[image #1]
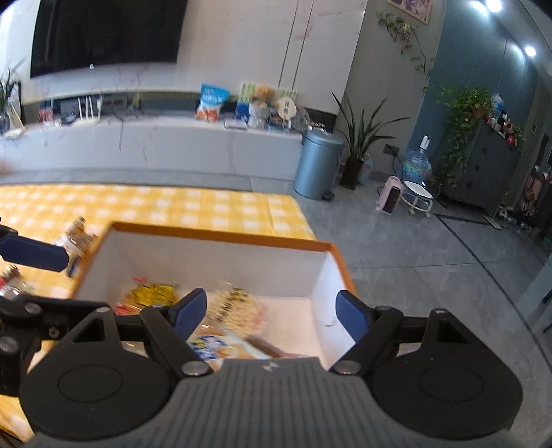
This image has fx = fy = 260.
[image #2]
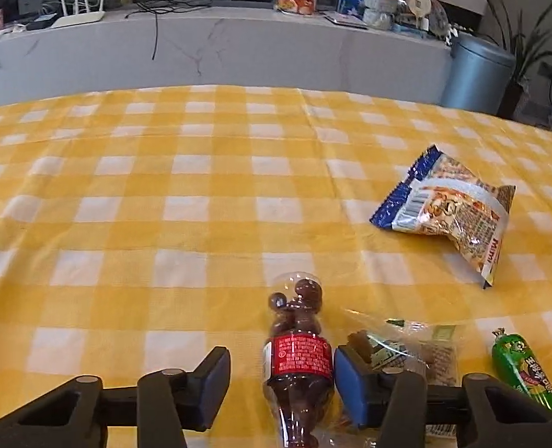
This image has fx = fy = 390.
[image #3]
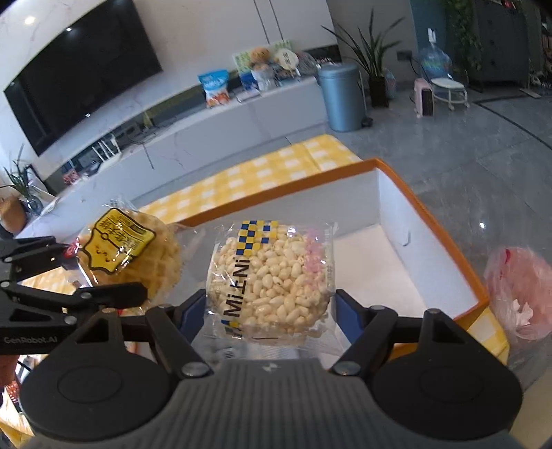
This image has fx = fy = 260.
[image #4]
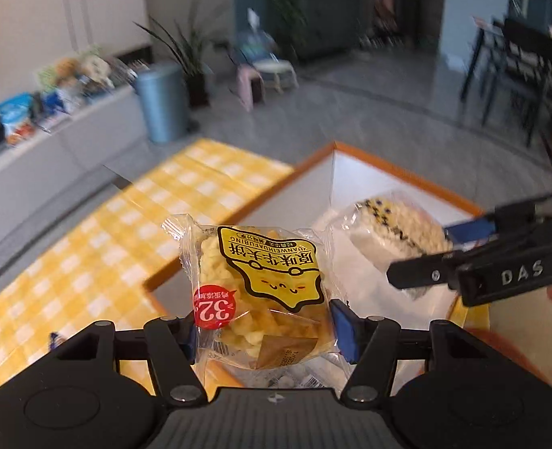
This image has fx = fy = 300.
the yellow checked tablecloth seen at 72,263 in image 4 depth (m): 0.37
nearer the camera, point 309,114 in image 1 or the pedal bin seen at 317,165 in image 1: pedal bin seen at 317,165 in image 1
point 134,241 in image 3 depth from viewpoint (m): 0.16
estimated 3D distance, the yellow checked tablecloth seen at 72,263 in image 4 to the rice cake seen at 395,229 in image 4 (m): 0.42
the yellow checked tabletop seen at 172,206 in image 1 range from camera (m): 0.53
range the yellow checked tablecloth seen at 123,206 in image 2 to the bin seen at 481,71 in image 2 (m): 1.49
